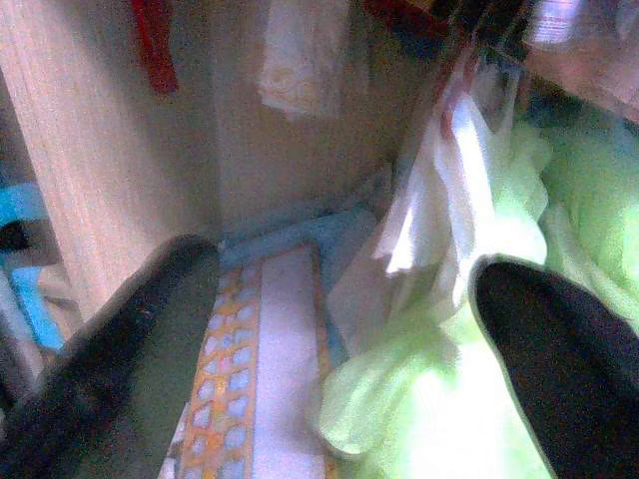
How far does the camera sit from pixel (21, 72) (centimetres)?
Roughly 28.2cm.
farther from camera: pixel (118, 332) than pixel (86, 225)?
No.
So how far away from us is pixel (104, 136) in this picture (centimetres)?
Roughly 37.9cm.
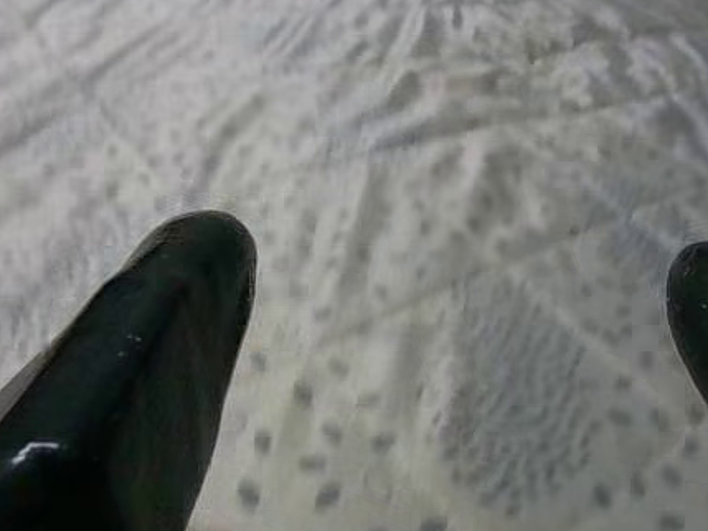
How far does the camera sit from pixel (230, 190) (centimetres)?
Roughly 32.4cm.
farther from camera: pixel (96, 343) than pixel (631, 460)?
No.
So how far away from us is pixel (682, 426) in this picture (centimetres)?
Roughly 25.2cm.
